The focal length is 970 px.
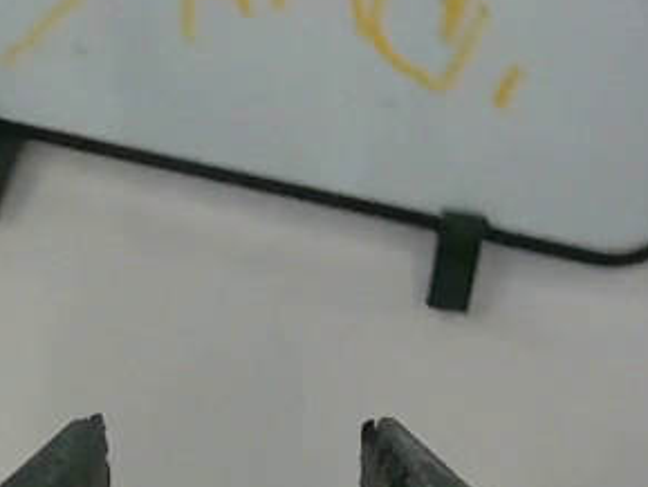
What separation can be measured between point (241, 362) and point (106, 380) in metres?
0.042

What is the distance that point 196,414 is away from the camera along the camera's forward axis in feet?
0.947

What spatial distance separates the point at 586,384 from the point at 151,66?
161 millimetres

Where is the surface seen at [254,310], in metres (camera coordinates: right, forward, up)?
(-0.022, 0.304, -0.022)

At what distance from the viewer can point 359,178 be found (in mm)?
288

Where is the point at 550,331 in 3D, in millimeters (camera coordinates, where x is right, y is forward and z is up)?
(69, 305, -28)

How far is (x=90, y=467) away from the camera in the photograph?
12.4 cm

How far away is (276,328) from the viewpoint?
30.2cm

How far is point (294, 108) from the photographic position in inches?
11.10

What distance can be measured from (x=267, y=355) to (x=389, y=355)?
3.7 centimetres

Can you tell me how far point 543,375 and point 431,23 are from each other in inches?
4.36

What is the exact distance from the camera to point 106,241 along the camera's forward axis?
313mm

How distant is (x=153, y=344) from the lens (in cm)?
29.8

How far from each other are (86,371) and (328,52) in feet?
0.393

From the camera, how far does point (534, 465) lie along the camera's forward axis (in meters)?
0.286

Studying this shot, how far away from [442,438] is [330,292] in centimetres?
5.7

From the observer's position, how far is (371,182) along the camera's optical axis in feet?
0.946

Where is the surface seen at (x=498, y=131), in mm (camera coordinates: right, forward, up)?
(47, 274, 30)
